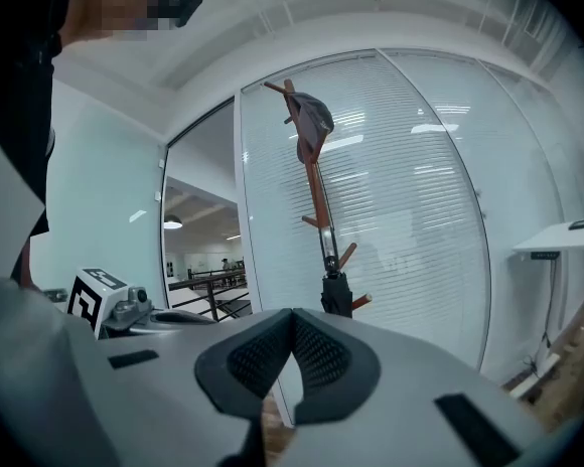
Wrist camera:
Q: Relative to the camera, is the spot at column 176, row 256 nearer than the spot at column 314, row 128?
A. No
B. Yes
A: A
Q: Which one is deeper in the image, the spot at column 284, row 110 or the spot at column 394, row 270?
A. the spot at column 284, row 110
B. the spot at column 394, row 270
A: A
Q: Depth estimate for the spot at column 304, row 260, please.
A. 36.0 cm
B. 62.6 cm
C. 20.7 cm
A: B
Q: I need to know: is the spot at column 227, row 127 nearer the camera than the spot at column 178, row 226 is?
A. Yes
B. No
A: A
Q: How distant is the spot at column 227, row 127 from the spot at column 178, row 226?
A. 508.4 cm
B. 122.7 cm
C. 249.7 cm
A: C
